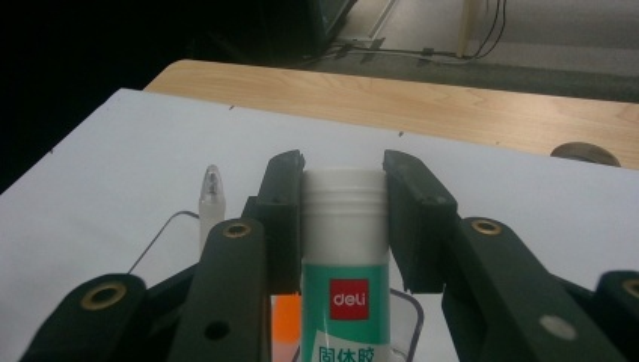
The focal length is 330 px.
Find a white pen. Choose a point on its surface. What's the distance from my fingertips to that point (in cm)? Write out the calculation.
Where the fingertips would meet: at (345, 200), depth ~ 11.2 cm
White pen: at (211, 195), depth ~ 14.0 cm
Forward = object depth - fingertip depth = 14.0 - 11.2 = 2.8 cm
Right of the fingertips ~ -5.5 cm
Down from the fingertips ~ 0.0 cm
Total distance = sqrt(forward**2 + right**2 + down**2) = sqrt(2.8**2 + (-5.5)**2 + 0.0**2) = 6.2 cm
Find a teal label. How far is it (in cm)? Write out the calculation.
Position in the image: (344, 290)
Opposite edges: (303, 312), (388, 312)
Apparent span = 388 - 303 = 85 px
True span ~ 2.3 cm
Distance = focal length * true span / apparent span = 330 * 2.3 / 85 = 8.9 cm
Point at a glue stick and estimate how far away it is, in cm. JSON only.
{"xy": [344, 199], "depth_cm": 9.0}
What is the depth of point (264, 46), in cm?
141.6
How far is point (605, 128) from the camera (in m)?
0.292
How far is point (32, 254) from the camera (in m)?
0.307
